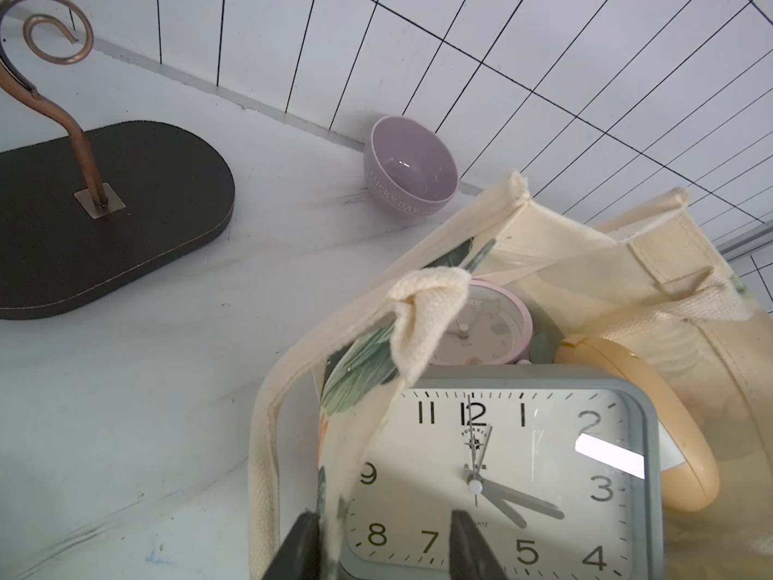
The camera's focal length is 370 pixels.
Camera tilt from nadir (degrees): 40
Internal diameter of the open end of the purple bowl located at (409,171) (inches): 4.1
